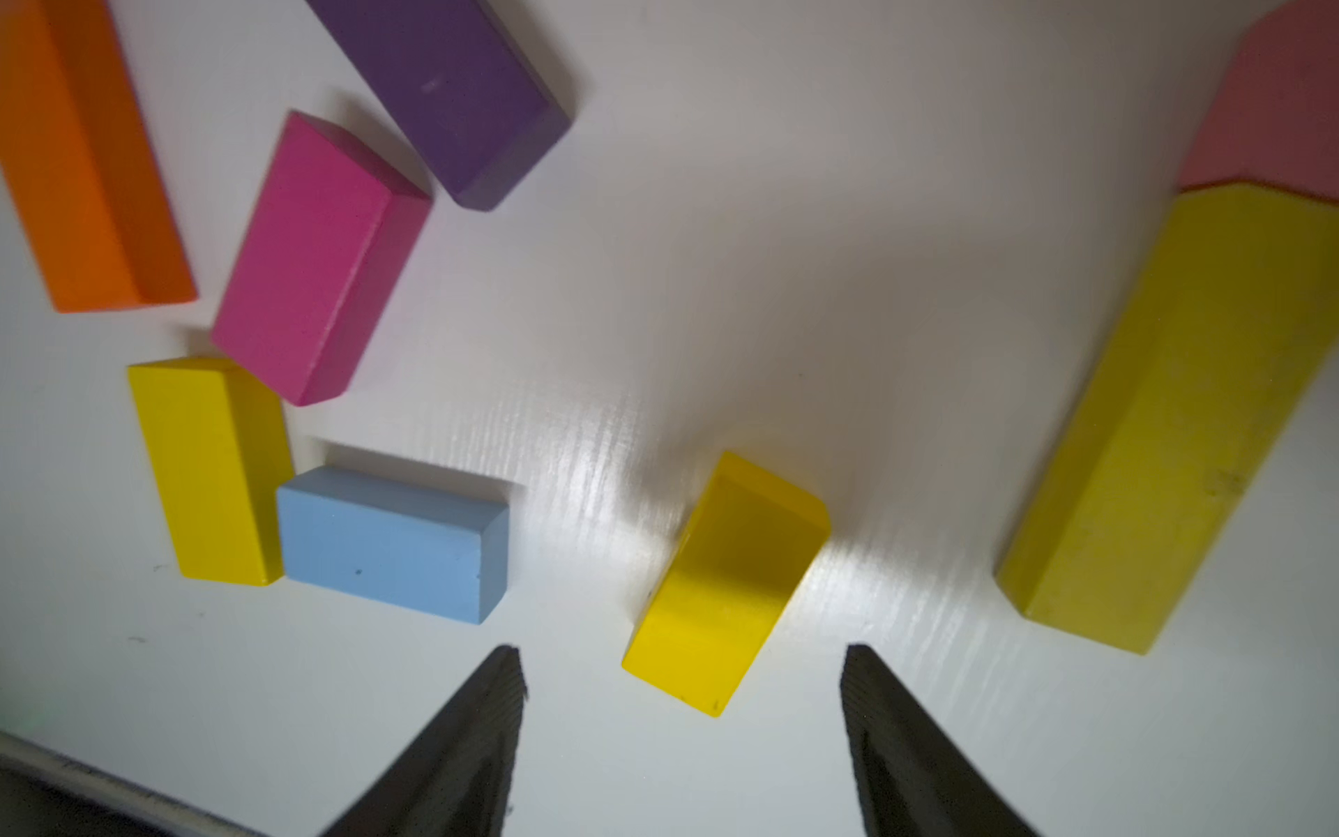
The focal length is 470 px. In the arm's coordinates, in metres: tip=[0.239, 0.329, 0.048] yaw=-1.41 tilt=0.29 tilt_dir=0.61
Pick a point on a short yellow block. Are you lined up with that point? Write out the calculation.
Short yellow block: at (725, 581)
Spot straight below the gripper: (686, 604)
Offset right in the image ≈ 0.010 m
Offset up in the image ≈ 0.007 m
Image right, in the arm's axes = (cos(yaw), sin(yaw)) = (cos(-1.41), sin(-1.41)) = (0.160, -0.987)
Image up, in the arm's axes = (-sin(yaw), cos(yaw)) = (0.987, 0.160)
Move = offset right * image right + offset up * image up = 0.010 * (0.160, -0.987) + 0.007 * (0.987, 0.160) = (0.009, -0.009) m
Goal = tip + move = (0.239, 0.329) + (0.009, -0.009) = (0.248, 0.320) m
Distance to move = sqrt(0.009^2 + (-0.009)^2) = 0.013 m
Lined up (within 0.02 m)? 0.013 < 0.02, so yes
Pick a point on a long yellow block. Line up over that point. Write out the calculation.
Long yellow block: at (1173, 414)
Spot straight below the gripper: (686, 604)
Offset right in the image ≈ 0.102 m
Offset up in the image ≈ 0.050 m
Image right, in the arm's axes = (cos(yaw), sin(yaw)) = (cos(-1.41), sin(-1.41)) = (0.160, -0.987)
Image up, in the arm's axes = (-sin(yaw), cos(yaw)) = (0.987, 0.160)
Move = offset right * image right + offset up * image up = 0.102 * (0.160, -0.987) + 0.050 * (0.987, 0.160) = (0.066, -0.093) m
Goal = tip + move = (0.239, 0.329) + (0.066, -0.093) = (0.305, 0.236) m
Distance to move = sqrt(0.066^2 + (-0.093)^2) = 0.114 m
Lined up before moving (within 0.02 m)? 0.114 >= 0.02, so no
